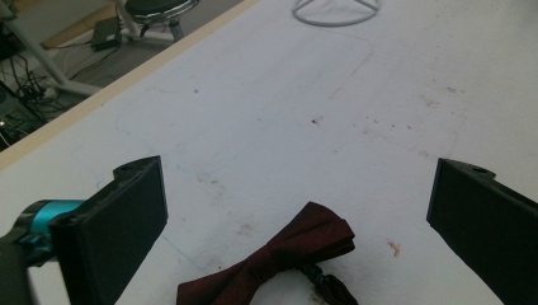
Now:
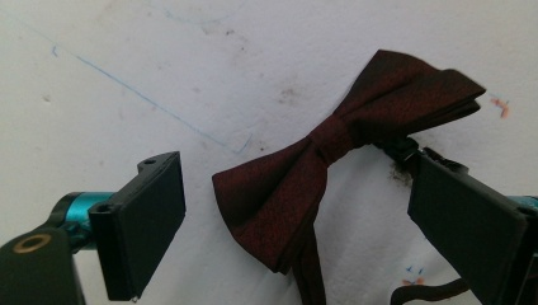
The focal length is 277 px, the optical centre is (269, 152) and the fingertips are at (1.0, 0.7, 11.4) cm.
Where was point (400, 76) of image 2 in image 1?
[315, 221]
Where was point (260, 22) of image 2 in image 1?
[236, 176]
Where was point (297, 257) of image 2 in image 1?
out of view
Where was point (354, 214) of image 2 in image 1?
out of view
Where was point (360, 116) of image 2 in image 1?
[280, 247]
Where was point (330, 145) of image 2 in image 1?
[259, 267]
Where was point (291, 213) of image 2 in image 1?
out of view
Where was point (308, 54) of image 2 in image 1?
[264, 200]
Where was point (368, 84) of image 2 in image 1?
[294, 225]
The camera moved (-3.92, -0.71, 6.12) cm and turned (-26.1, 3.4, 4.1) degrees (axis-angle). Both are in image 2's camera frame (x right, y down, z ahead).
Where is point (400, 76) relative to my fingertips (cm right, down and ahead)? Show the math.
In image 1: (315, 221)
Lens distortion: small
Corrected for the turn = (315, 221) rotated by (26.1, -3.4, -4.1) degrees = (298, 90)
Parallax in x = 298 − 400 = -102 px
Pixels from centre = 298 − 269 = 29 px
Depth = (focal length × move right − pixels from centre × move ahead) ÷ parallax = (277 × (-3.92) − 29 × 6.12) ÷ (-102) = (-1085.84 − 177.48) ÷ (-102) = -1263.32 ÷ (-102) = 12.4 cm
Right of the camera = (x − centre x) × depth ÷ focal length = (400 − 269) × 12.4 ÷ 277 = 5.9 cm
Down from the camera = (y − centre y) × depth ÷ focal length = (76 − 152) × 12.4 ÷ 277 = -3.4 cm
From the fingertips = (right, down, depth) − fingertips = (5.9, -3.4, 12.4) − (1.0, 0.7, 11.4) = (4.9, -4.1, 1.0) cm
Would closing now pinch that exact spot? no
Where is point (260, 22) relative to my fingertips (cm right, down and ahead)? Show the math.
In image 1: (236, 176)
Lens distortion: small
Corrected for the turn = (236, 176) rotated by (26.1, -3.4, -4.1) degrees = (213, 48)
Parallax in x = 213 − 260 = -47 px
Pixels from centre = 213 − 269 = -56 px
Depth = (focal length × move right − pixels from centre × move ahead) ÷ parallax = (277 × (-3.92) − (-56) × 6.12) ÷ (-47) = (-1085.84 − (-342.72)) ÷ (-47) = -743.12 ÷ (-47) = 15.8 cm
Right of the camera = (x − centre x) × depth ÷ focal length = (260 − 269) × 15.8 ÷ 277 = -0.5 cm
Down from the camera = (y − centre y) × depth ÷ focal length = (22 − 152) × 15.8 ÷ 277 = -7.4 cm
From the fingertips = (right, down, depth) − fingertips = (-0.5, -7.4, 15.8) − (1.0, 0.7, 11.4) = (-1.5, -8.1, 4.4) cm
Would closing now pinch that exact spot? no
